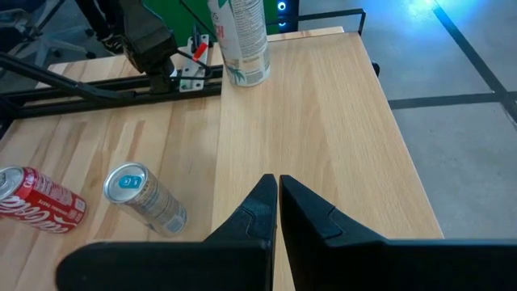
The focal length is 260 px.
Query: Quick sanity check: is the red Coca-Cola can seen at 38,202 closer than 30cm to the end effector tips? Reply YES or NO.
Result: NO.
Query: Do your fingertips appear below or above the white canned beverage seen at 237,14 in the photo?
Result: The fingertips appear below the white canned beverage seen at 237,14 in the photo.
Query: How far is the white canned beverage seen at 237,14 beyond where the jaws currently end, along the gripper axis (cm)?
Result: Looks like 19.7cm.
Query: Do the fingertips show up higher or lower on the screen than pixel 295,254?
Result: In the picture, the fingertips appear higher than pixel 295,254.
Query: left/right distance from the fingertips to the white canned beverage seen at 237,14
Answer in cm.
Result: About 3.1cm to the left, I think.
